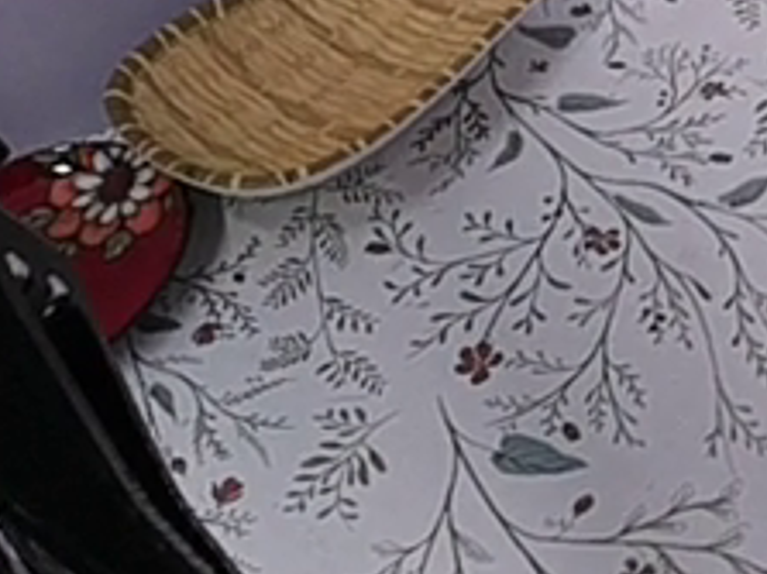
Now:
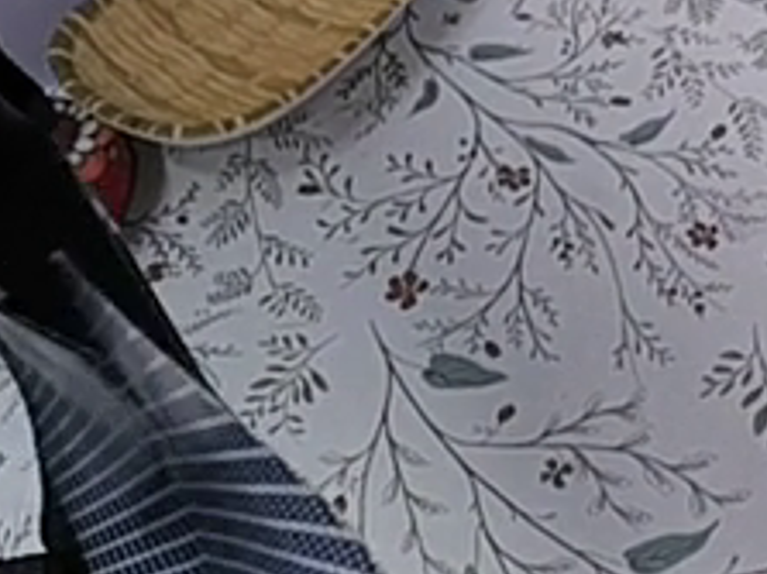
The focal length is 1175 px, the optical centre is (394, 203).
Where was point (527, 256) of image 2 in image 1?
[614, 327]
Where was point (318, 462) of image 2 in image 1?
[370, 552]
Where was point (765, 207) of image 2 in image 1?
out of view
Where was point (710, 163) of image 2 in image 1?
out of view
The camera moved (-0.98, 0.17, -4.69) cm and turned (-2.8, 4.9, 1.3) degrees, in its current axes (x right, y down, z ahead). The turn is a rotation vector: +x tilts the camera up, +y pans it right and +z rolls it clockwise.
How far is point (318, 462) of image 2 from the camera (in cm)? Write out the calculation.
Match in image 1: (370, 552)
Lens distortion: too large to triangulate
Depth ~ 43.5 cm
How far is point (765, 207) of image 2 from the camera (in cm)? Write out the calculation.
Match in image 1: out of view, so can't triangulate
Depth ~ 48.3 cm
